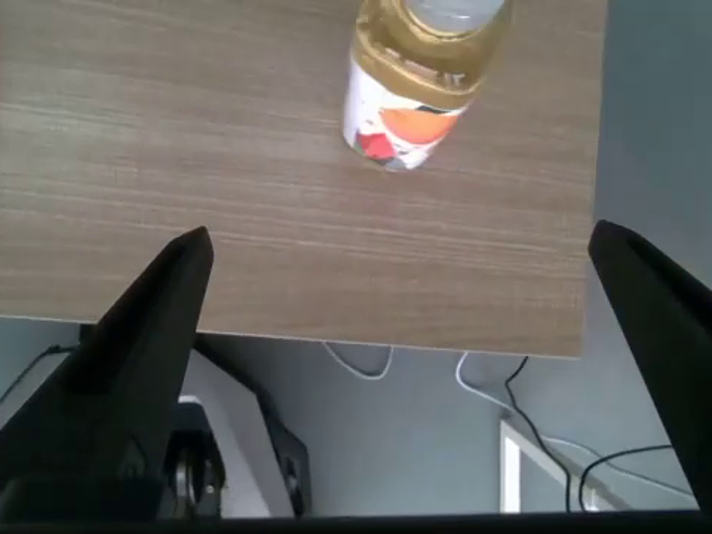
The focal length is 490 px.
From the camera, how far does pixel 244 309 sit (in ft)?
1.063

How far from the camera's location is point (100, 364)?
0.078 metres

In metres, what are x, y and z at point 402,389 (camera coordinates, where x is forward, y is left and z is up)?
(1.036, -0.100, -0.261)

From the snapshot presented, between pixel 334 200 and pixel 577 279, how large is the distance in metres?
0.187

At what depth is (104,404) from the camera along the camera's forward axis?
0.235 ft

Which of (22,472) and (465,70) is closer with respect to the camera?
(22,472)

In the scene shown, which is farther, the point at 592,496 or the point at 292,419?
the point at 292,419

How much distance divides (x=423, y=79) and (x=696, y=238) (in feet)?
3.971

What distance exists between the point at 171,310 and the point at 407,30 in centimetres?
14.5

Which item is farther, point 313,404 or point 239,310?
point 313,404

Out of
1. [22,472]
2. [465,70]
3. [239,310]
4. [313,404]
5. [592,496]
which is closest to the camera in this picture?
[22,472]

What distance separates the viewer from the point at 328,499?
1013mm

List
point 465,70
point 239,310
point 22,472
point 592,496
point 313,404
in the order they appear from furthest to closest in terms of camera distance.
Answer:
point 313,404, point 592,496, point 239,310, point 465,70, point 22,472

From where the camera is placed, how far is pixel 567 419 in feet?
3.460

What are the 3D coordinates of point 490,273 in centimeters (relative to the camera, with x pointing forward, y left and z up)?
(34.4, -9.6, -0.5)

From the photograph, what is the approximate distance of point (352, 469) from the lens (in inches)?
40.15

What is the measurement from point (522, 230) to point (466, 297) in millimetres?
64

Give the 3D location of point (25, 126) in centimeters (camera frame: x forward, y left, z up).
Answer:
(31.1, 21.3, 9.1)

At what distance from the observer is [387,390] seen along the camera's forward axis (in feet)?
3.390

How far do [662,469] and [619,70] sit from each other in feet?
3.016

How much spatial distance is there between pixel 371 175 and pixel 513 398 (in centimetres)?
85.7

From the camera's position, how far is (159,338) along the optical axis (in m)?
0.088

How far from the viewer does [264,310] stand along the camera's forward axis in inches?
12.81
